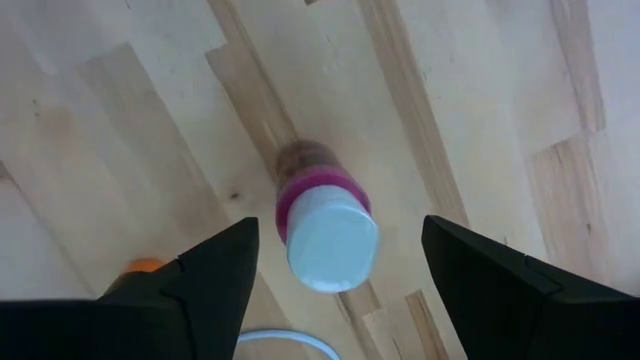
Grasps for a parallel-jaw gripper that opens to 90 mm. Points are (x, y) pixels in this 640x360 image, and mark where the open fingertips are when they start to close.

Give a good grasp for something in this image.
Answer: [[249, 231], [392, 182]]

